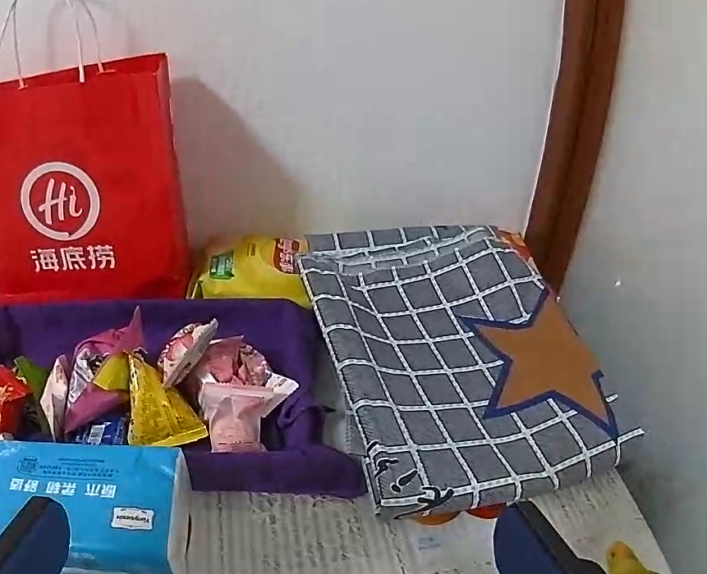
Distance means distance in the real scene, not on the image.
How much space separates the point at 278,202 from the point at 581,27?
44.7 cm

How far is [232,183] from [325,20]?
22.4 cm

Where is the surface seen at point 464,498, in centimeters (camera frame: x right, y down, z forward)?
(8.5, 15.1, 34.1)

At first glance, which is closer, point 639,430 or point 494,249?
point 639,430

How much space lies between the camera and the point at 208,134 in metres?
0.548

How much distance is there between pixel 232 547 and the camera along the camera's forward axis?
12.25 inches

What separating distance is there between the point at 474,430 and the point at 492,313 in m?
0.161

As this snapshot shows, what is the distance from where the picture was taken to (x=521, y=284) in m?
0.539

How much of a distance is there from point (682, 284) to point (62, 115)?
63.3cm

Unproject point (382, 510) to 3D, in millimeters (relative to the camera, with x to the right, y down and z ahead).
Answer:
(23, 153, 325)

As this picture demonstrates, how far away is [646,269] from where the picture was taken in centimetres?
51.9

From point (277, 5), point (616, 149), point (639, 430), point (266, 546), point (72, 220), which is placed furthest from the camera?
point (616, 149)

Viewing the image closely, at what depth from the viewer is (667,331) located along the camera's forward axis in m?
0.486

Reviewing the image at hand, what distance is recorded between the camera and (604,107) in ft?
1.799

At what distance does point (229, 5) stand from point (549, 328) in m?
0.480

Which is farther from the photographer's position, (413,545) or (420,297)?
(420,297)

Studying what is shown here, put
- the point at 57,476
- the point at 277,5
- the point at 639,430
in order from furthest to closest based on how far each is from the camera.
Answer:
the point at 277,5
the point at 639,430
the point at 57,476

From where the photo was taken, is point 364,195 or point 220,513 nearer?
point 220,513

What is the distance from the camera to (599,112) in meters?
0.559

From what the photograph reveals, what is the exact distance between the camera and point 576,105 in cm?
57.5

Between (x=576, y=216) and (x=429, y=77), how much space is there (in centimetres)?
26.5

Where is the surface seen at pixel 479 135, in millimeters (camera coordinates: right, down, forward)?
(166, -198, 622)

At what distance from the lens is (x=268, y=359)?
45.4cm
